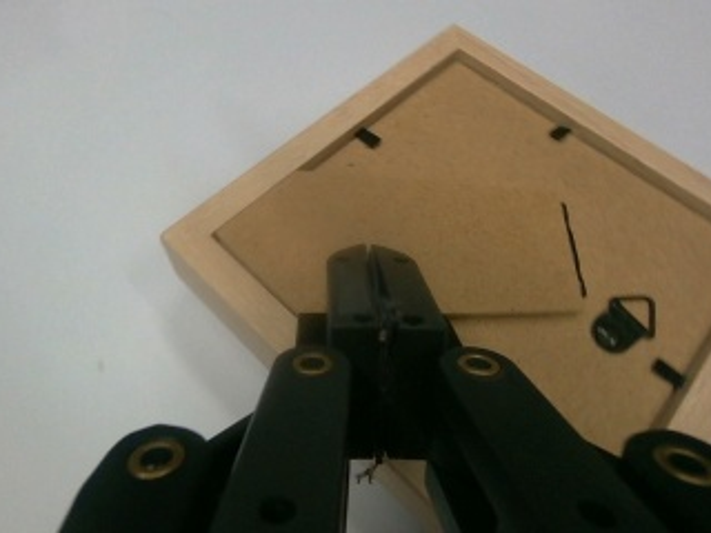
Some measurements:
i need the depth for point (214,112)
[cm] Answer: Somewhere near 17.4 cm.
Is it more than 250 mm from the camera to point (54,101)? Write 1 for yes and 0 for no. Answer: 0
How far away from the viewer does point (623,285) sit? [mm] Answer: Close to 109 mm.
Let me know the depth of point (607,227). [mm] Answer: Approximately 118 mm.
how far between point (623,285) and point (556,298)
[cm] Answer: My estimate is 1.6 cm.
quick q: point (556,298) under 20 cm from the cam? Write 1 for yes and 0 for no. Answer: 1
